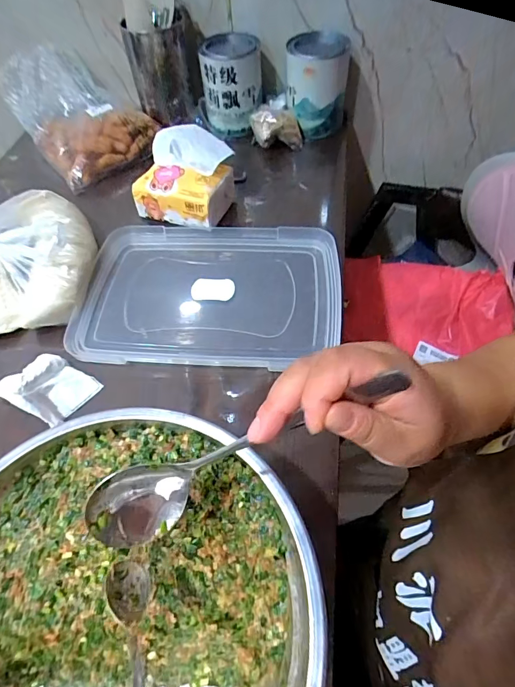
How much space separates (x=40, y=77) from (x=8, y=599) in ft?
2.552

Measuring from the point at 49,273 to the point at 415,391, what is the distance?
428 millimetres

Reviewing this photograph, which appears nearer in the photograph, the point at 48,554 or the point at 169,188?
the point at 48,554

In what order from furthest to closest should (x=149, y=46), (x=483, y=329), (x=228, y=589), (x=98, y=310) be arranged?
(x=483, y=329) → (x=149, y=46) → (x=98, y=310) → (x=228, y=589)

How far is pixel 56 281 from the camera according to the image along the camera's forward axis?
18.29 inches

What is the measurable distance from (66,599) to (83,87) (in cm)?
78.2

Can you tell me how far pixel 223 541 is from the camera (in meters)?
0.282

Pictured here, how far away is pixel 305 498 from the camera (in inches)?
14.68

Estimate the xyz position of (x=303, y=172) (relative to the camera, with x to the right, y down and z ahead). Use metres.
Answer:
(0.081, -0.299, 0.707)

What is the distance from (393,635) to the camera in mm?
273

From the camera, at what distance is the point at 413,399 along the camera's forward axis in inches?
8.29

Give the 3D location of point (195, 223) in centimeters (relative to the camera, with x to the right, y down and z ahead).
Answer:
(-8.5, -16.3, 55.2)

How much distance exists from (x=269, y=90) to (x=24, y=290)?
0.533 metres

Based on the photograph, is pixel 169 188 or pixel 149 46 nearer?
pixel 169 188

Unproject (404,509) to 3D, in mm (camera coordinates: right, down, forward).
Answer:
(108, 122, 297)

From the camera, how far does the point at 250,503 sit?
29.3cm

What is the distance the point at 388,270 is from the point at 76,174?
0.560 meters

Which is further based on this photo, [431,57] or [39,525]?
[431,57]

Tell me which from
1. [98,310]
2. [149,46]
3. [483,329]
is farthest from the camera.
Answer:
[483,329]

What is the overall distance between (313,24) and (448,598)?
765mm

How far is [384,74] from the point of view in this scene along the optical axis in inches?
26.74

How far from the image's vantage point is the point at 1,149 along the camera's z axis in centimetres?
94.5

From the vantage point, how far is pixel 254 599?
10.83 inches
